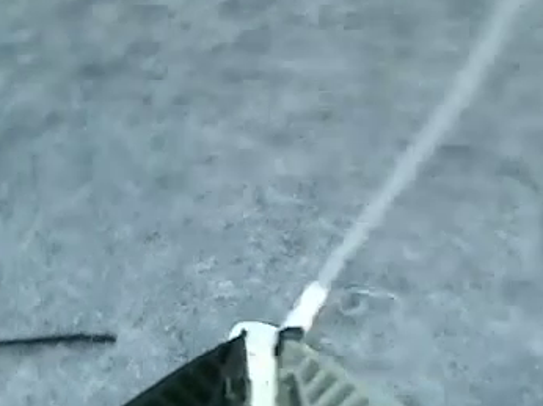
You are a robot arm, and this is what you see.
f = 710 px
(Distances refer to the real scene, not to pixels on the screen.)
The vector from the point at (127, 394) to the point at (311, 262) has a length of 5.5cm.
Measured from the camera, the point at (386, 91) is 14.7cm away.
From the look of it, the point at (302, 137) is 15.0cm from the camera.
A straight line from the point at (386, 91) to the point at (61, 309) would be 8.8cm long.
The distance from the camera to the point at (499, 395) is 15.6cm.
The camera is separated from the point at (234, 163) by 15.3cm.
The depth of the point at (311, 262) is 15.5cm.
